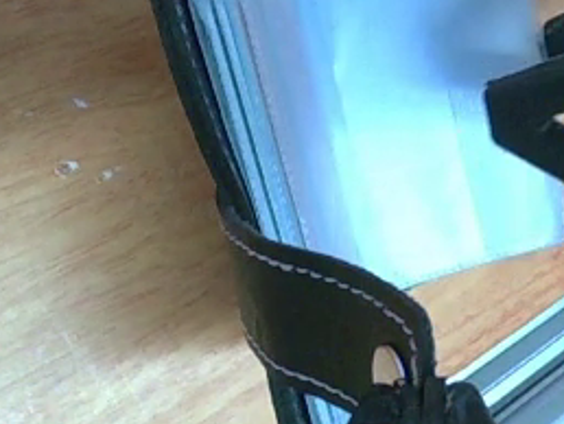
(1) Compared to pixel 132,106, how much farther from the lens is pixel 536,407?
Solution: 8.8 cm
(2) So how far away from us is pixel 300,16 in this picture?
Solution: 19.8 cm
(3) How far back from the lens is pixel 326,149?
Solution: 20.2 cm
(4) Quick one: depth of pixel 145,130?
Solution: 19.8 cm
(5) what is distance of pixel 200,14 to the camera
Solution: 18.9 cm
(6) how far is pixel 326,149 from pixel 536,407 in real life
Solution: 13.7 cm
